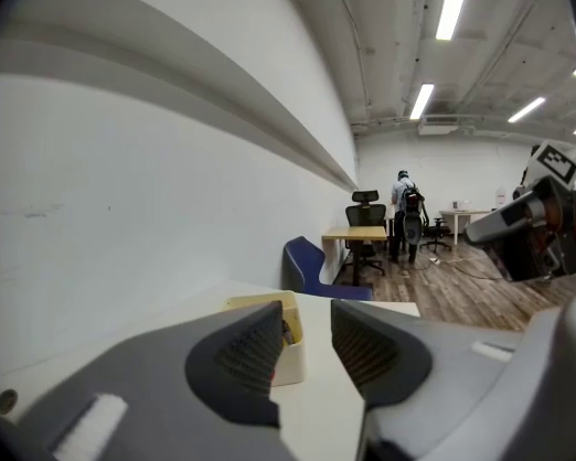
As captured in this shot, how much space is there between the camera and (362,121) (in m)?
3.405

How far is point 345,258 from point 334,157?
1.839 metres

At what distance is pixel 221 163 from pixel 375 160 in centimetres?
473.9

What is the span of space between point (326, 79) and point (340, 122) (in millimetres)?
747

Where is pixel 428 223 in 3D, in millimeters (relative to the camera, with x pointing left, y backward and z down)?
(-3009, -2863, -126)

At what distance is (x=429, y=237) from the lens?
11.102 ft

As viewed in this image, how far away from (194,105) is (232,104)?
0.193 m

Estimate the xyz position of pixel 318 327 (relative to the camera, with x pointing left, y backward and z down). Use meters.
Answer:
(-0.060, -0.320, 0.204)

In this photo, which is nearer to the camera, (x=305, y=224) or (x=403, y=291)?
(x=305, y=224)

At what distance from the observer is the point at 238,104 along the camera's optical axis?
59.7cm

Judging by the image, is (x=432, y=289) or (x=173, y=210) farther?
(x=432, y=289)

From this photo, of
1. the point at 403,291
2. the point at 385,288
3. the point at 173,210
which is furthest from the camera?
the point at 385,288

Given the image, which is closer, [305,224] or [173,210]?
[173,210]

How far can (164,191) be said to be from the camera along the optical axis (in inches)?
15.77

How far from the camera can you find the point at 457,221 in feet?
8.797

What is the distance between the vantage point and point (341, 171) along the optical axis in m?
2.082

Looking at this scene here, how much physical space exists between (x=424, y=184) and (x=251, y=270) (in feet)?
16.223

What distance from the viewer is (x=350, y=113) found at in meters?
3.094

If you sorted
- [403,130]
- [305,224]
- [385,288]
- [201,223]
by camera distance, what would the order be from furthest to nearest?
[403,130], [385,288], [305,224], [201,223]

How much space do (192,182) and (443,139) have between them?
18.859 feet

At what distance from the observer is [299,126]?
83.3 centimetres

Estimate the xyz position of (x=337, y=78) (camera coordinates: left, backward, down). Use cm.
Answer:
(-76.8, -207.9, -253.5)

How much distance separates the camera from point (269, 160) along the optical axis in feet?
2.747
